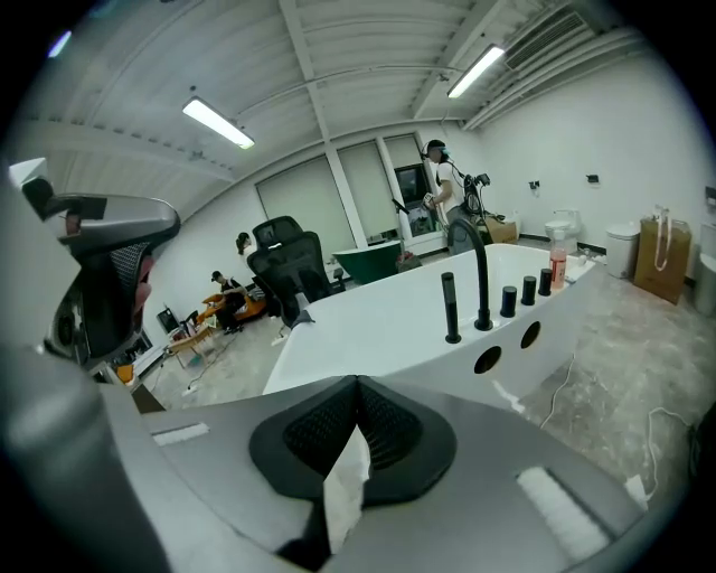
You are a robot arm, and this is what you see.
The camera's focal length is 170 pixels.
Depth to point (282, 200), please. Point (282, 200) appears at a camera distance of 289.8 centimetres.
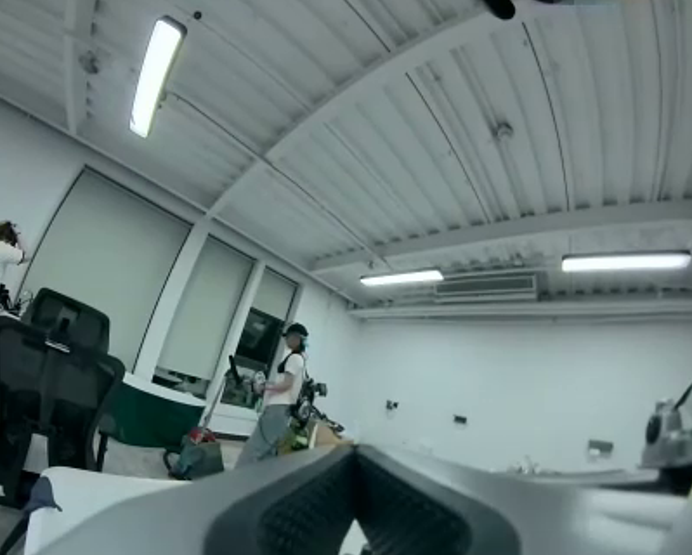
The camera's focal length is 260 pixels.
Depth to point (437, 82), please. Point (437, 82) appears at a camera distance of 137.0 centimetres.
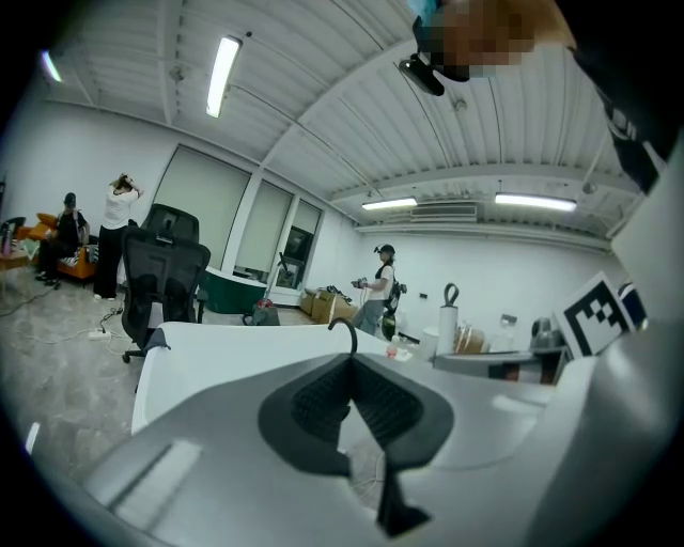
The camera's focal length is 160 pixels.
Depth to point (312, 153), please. Point (312, 153) appears at a camera distance of 222.7 centimetres.
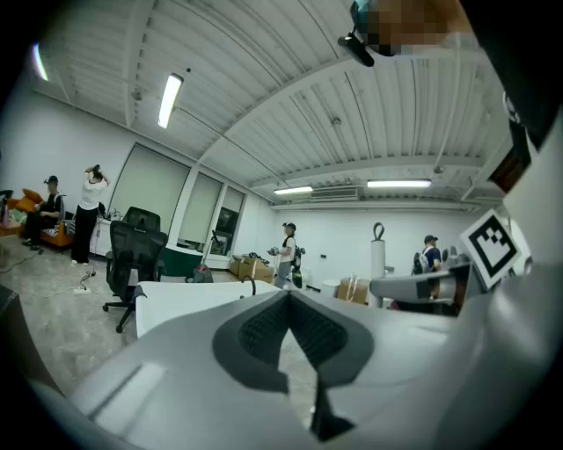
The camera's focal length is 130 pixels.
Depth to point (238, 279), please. Point (238, 279) appears at a camera distance of 318.0 centimetres.
